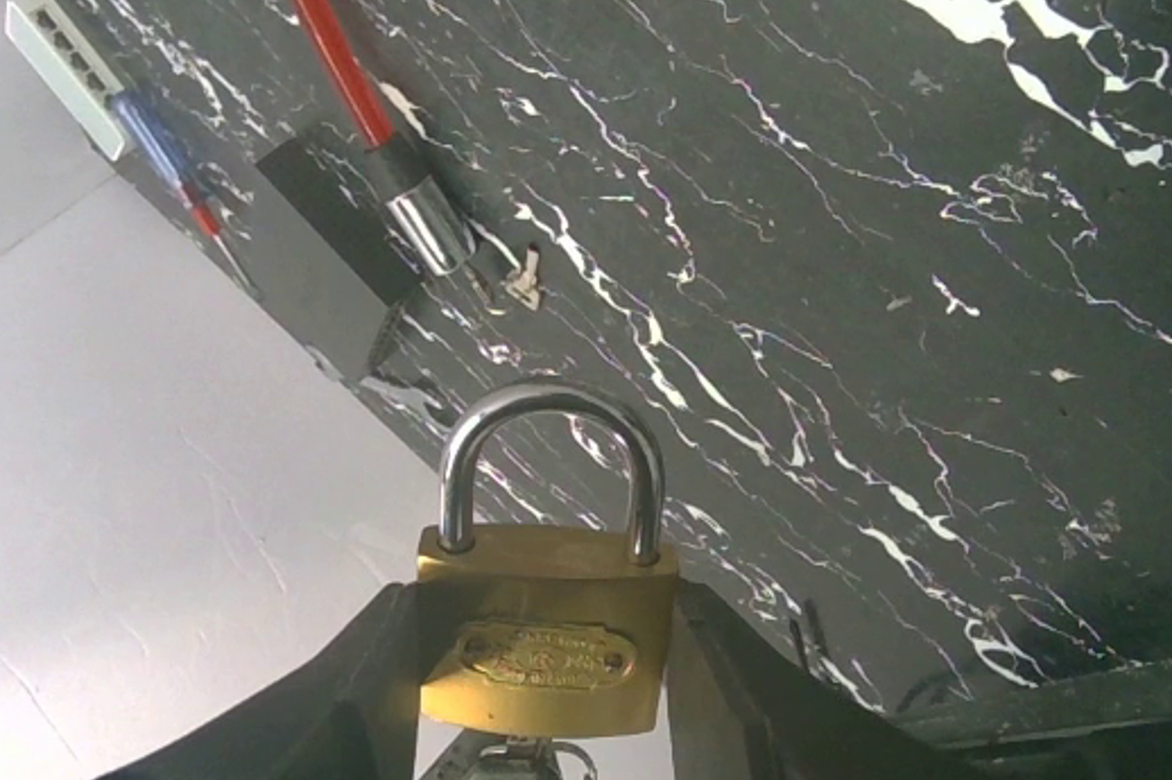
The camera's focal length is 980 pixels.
With a gradient filter shading the upper part of the frame, which of the silver shackle or the brass padlock receives heavier shading? The silver shackle
Reading the picture as a north-up map, is the silver shackle further north than the brass padlock? Yes
